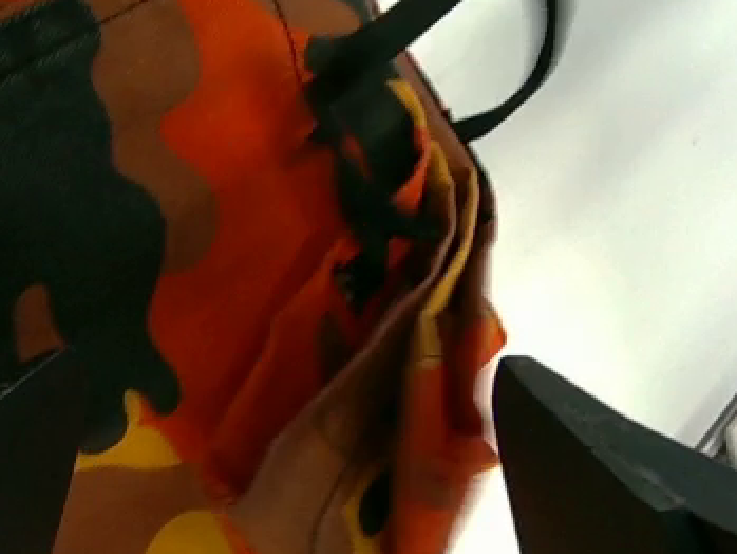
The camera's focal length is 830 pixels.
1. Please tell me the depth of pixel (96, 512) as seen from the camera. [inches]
It's roughly 6.8 inches from the lens.
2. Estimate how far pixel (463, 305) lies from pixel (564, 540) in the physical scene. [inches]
Somewhere around 3.5 inches.
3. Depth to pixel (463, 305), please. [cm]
19.6 centimeters from the camera.
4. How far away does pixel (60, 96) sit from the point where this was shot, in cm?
15.3 centimeters.
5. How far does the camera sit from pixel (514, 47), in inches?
I'd estimate 11.1 inches.
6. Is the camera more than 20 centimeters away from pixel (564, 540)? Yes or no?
no
